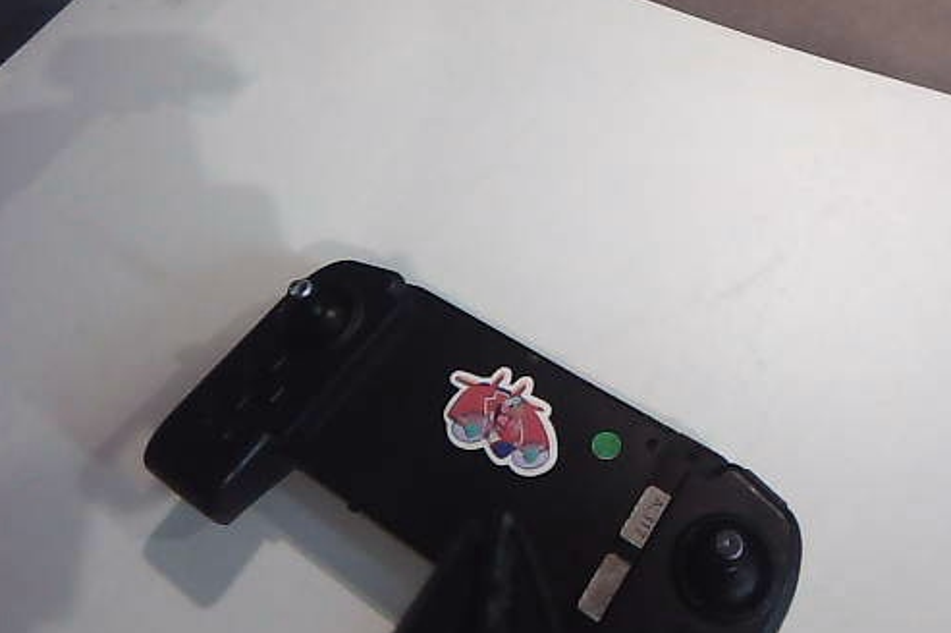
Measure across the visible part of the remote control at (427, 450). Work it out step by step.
Physical size ≈ 21.6 cm
Opposite edges: (223, 361), (785, 607)
Size in pixels = √((785 − 223)² + (607 − 361)²) = 613 px
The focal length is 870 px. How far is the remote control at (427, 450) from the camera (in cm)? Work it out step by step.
Distance = focal length × physical size ÷ size in pixels = 870 × 21.6 ÷ 613 = 30.7 cm
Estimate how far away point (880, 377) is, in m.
0.325
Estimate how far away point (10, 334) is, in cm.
40.0
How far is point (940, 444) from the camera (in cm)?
30.9
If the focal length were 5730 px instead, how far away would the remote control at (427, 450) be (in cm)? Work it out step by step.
Distance = focal length × physical size ÷ size in pixels = 5730 × 21.6 ÷ 613 = 201.9 cm
